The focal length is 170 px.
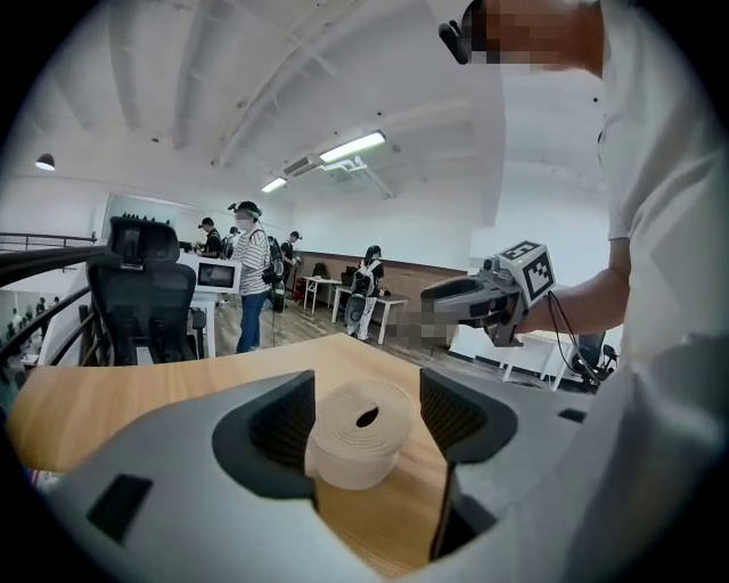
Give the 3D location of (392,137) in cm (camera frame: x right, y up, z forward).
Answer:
(38.7, 236.1, 215.6)

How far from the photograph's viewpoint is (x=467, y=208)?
260.6 cm

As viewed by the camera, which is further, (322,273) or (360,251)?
(322,273)

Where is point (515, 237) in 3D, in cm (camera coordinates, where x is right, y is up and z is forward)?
(227.3, 78.5, 210.8)

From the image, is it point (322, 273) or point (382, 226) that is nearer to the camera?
point (382, 226)

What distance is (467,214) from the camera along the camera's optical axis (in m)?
2.61

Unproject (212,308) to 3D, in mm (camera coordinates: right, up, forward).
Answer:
(-1091, -139, 965)

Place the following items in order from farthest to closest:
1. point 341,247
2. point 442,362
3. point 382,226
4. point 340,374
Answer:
point 341,247, point 382,226, point 442,362, point 340,374

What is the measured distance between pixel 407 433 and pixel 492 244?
278.3 cm

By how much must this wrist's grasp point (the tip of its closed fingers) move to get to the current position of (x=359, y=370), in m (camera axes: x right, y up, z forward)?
(-0.037, -0.237, 0.460)

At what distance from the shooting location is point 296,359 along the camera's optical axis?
558mm

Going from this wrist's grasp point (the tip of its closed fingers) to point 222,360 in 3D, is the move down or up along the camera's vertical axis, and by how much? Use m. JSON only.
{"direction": "down", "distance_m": 0.171}

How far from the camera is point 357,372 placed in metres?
0.55

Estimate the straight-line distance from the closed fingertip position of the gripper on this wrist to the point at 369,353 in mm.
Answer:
649

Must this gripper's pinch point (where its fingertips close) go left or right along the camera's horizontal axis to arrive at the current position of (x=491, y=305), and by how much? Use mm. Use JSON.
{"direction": "right", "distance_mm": 158}

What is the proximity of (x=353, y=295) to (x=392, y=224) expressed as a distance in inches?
71.50

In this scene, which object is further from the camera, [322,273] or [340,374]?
[322,273]

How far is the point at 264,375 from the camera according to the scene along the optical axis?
425 mm

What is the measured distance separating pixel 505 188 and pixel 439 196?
3.860 ft

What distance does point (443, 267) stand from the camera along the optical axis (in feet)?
9.52

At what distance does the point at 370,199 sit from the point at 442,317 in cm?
404.1

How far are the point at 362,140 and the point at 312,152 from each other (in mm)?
1724

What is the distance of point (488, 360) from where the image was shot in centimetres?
233.2

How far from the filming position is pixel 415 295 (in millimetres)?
3206

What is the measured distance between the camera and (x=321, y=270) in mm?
4565

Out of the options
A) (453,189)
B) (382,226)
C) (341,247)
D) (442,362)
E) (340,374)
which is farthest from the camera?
(341,247)

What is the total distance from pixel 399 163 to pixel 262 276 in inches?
116.64
